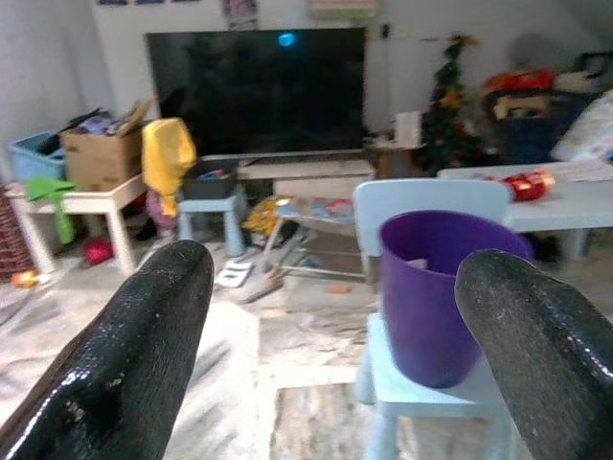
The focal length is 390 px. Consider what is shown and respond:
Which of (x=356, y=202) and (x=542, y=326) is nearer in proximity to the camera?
(x=542, y=326)

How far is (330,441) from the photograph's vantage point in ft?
3.305

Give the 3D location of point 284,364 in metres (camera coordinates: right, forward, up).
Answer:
(-0.077, 1.258, -0.438)

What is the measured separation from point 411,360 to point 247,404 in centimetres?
56.3

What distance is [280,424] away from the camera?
105.8 centimetres

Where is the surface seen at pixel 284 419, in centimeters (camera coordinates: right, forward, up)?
(-6.5, 107.0, -52.4)

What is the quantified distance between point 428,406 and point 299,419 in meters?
0.433

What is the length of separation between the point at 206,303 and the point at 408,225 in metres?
0.805

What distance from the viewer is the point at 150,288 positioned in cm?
7.0

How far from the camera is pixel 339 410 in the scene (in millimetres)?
1090

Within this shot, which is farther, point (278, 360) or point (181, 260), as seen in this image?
point (278, 360)

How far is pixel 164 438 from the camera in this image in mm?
74

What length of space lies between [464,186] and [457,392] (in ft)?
1.502

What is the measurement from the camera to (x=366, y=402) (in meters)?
1.106

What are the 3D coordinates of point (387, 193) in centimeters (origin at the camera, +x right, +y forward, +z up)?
(18.8, 93.0, 8.7)

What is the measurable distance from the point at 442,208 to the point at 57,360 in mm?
945

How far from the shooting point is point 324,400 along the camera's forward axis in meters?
1.125

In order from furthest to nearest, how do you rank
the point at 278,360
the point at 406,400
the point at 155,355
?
the point at 278,360
the point at 406,400
the point at 155,355

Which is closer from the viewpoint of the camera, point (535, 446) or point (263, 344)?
point (535, 446)

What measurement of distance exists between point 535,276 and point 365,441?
1.073m

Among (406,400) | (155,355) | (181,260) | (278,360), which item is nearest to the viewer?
(155,355)

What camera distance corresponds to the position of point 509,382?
0.081m

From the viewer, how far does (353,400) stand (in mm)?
1124
